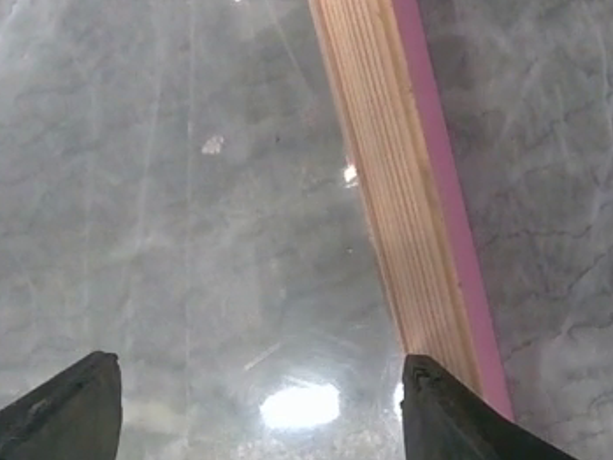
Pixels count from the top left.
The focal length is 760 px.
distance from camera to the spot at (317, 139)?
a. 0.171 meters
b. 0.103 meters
a
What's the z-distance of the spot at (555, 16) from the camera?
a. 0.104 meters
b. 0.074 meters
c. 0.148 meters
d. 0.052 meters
c
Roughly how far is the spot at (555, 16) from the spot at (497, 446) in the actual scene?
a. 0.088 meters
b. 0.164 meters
a
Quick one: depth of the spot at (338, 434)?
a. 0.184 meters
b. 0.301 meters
a
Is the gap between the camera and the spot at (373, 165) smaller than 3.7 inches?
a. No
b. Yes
a
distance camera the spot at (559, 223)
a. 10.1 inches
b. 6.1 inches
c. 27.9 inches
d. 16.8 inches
b
